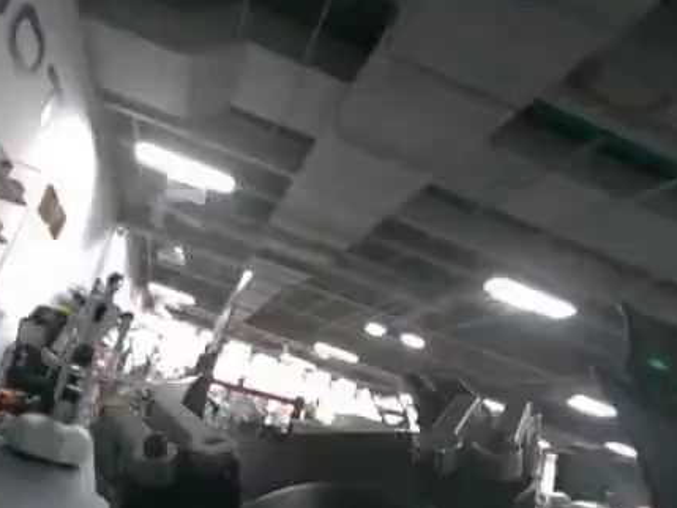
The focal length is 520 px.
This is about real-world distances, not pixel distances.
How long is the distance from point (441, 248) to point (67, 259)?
5.079 meters

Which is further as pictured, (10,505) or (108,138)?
(108,138)

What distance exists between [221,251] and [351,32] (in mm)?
5731

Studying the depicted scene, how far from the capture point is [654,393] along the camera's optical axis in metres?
1.219

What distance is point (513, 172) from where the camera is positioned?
5243 millimetres

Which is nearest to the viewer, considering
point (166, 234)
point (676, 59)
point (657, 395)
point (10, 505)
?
point (657, 395)

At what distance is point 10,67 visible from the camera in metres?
3.526

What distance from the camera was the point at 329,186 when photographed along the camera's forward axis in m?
5.819

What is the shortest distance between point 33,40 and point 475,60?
3230mm

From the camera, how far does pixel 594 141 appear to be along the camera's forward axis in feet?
15.824

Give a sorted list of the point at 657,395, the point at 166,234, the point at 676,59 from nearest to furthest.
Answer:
the point at 657,395 < the point at 676,59 < the point at 166,234

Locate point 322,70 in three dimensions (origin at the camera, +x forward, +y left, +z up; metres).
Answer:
(4.768, 0.156, 1.662)

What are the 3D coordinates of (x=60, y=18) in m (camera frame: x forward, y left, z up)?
(4.103, 2.291, 1.945)

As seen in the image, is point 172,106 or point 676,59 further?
point 172,106

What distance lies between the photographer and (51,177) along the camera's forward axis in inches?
200.66

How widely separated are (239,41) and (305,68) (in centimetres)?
64.5

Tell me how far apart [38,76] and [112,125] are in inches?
107.52

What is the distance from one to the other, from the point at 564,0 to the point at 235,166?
14.980 feet

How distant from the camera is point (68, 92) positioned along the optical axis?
480.4 cm

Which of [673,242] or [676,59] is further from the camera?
[673,242]

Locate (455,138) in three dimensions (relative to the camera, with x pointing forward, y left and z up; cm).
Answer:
(431.5, -92.0, 92.7)

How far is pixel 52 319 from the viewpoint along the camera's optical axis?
5486mm

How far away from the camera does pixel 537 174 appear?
5166 mm
